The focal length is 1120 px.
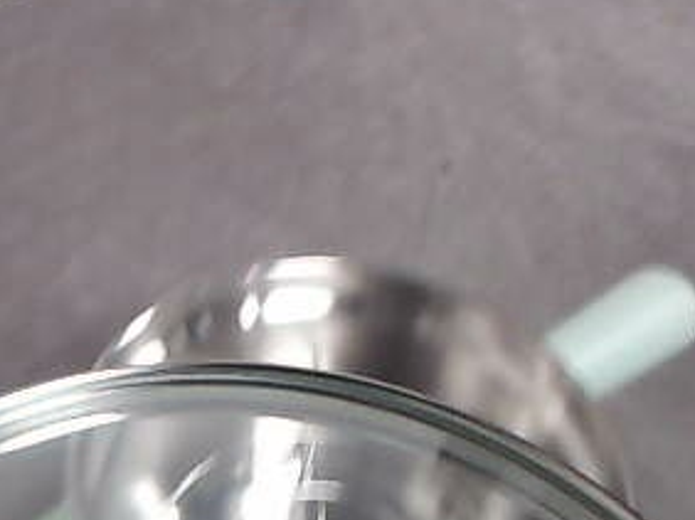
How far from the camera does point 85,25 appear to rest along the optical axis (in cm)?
67.5

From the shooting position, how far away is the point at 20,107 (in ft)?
2.019

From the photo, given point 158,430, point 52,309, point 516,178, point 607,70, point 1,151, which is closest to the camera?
point 158,430

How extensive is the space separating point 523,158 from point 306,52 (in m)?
0.145

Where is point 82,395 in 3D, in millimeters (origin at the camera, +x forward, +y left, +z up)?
(178, 43, -22)

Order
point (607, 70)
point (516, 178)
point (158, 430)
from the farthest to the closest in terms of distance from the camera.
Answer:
point (607, 70), point (516, 178), point (158, 430)

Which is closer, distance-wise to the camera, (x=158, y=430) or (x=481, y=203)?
(x=158, y=430)

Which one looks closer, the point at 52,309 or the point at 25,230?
the point at 52,309

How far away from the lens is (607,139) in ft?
2.166

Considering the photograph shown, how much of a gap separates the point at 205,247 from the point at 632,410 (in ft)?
0.707

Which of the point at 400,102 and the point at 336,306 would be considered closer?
the point at 336,306

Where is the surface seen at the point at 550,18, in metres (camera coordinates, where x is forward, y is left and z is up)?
(0.738, -0.123, 0.148)

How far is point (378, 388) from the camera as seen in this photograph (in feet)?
0.611

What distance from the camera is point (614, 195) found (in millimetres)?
628

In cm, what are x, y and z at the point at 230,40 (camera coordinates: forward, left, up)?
(68.3, 7.1, 13.0)

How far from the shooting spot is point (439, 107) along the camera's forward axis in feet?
2.178

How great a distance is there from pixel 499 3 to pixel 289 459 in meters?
0.602

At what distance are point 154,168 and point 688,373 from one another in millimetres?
284

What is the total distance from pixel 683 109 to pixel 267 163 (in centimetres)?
24.8

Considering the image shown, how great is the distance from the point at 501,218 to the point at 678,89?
0.166 meters

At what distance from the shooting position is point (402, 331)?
0.352 meters

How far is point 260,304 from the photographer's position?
34.2 centimetres

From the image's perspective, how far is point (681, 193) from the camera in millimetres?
635
